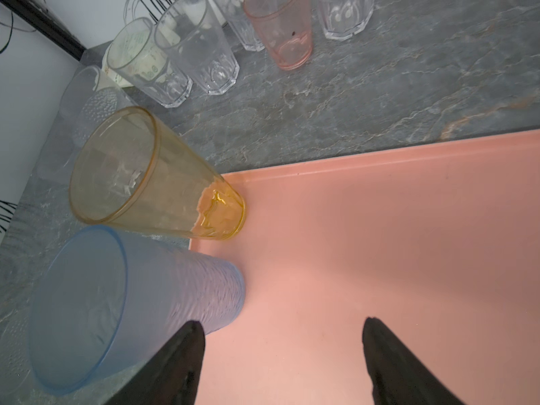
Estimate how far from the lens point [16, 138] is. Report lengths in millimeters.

Around 557 mm.

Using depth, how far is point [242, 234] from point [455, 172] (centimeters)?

Around 22.0 cm.

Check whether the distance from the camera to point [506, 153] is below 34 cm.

Yes.

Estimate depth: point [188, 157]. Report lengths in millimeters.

Around 181 mm.

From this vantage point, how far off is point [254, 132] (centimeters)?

Around 30.8 cm.

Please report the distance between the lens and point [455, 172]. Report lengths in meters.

Around 0.195 m.

